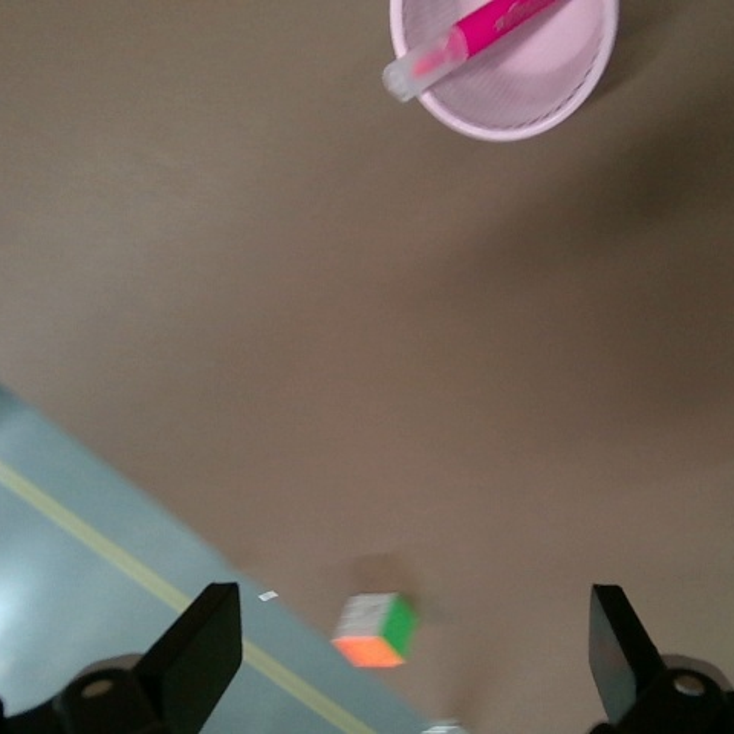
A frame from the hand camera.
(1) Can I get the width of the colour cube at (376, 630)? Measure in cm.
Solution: Around 8.9cm, I'd say.
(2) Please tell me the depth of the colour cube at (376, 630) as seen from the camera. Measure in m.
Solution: It's 0.653m away.
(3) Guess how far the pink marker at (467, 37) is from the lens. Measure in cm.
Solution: Maybe 24.5cm.
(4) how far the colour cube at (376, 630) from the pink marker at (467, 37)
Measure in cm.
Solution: Close to 59.6cm.
